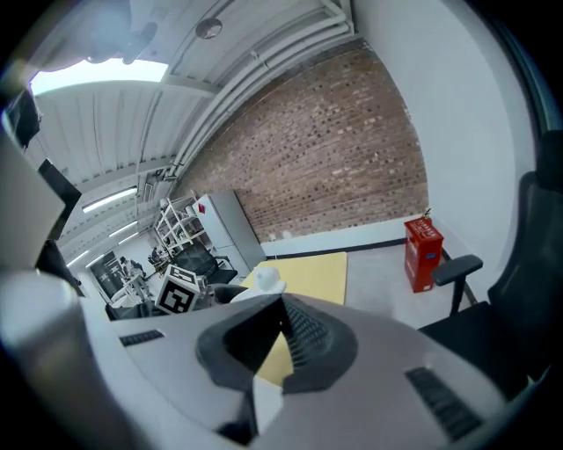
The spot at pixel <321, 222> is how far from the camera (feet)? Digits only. 5.8
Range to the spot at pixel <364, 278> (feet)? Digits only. 4.0
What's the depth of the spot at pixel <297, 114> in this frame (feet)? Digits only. 4.2
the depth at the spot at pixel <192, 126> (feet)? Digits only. 5.7
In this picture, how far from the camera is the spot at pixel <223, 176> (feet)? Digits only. 7.0
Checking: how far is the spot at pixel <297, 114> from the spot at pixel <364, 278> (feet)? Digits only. 6.5
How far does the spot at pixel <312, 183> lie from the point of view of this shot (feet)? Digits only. 5.2
